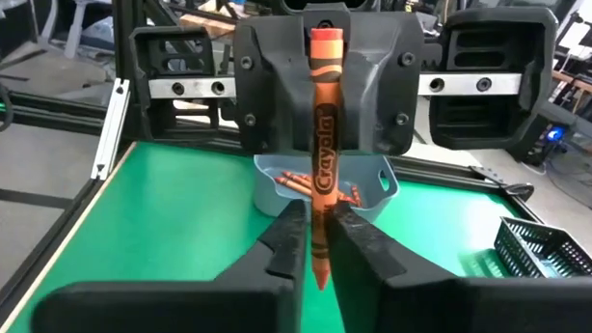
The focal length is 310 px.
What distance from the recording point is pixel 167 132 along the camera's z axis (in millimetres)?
170

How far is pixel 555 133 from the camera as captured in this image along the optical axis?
115.29 inches

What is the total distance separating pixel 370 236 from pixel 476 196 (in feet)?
2.132

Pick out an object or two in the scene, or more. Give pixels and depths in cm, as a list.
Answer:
- orange crayon (322, 137): 9.6 cm
- blue-grey tray (274, 197): 41.1 cm

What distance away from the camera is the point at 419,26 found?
0.122 metres

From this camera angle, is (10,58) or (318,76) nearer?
(318,76)

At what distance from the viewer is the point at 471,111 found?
0.155 meters

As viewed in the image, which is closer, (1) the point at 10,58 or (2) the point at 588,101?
(1) the point at 10,58

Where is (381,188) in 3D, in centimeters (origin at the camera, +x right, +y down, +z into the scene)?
(13.0, 3.4, 48.1)

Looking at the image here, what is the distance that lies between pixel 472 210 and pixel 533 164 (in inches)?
128.77

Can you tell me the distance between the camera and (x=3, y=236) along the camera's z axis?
0.322 meters

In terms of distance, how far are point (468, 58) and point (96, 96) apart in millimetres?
2709

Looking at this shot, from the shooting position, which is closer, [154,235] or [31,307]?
[31,307]

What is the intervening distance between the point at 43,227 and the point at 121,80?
230mm

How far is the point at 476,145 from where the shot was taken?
0.490 ft

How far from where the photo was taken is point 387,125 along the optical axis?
0.442 feet

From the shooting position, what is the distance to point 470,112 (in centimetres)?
15.6

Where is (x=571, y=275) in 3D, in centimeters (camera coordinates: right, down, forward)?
(40.2, 15.9, 46.1)
